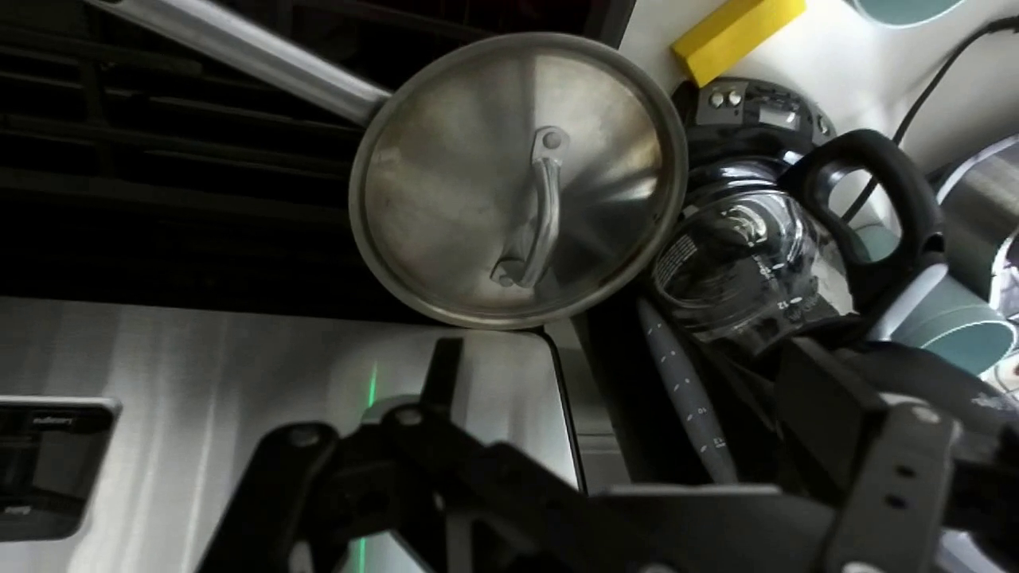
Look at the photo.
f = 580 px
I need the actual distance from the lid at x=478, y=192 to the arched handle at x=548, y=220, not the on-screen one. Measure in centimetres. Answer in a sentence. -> The straight-line distance between the lid and the arched handle is 4.5 centimetres.
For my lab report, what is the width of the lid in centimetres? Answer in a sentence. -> Width-wise, the lid comes in at 18.8 centimetres.
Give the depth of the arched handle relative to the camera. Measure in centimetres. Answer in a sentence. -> The arched handle appears at a camera distance of 29.7 centimetres.
